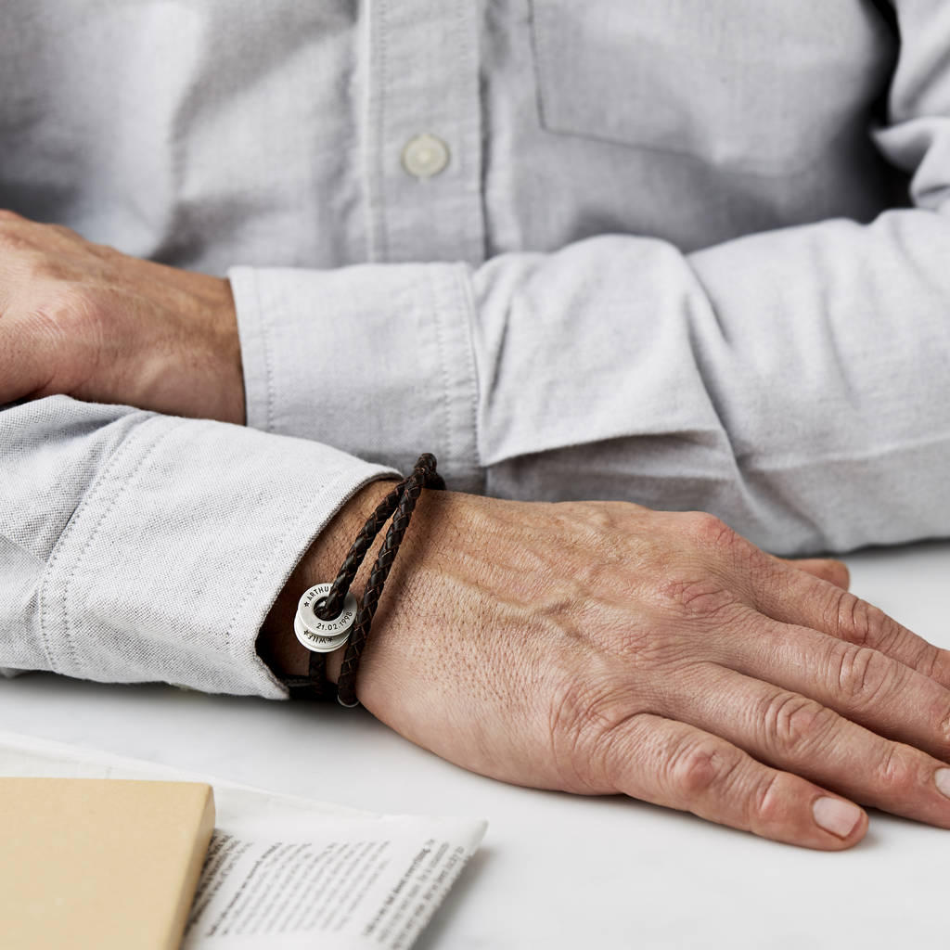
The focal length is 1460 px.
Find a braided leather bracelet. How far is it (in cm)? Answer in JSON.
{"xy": [340, 604], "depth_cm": 37.8}
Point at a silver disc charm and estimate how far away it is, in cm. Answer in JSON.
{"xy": [319, 627], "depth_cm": 37.5}
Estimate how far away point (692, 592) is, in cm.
38.1
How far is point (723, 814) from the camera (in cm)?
34.5
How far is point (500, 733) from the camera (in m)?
0.364
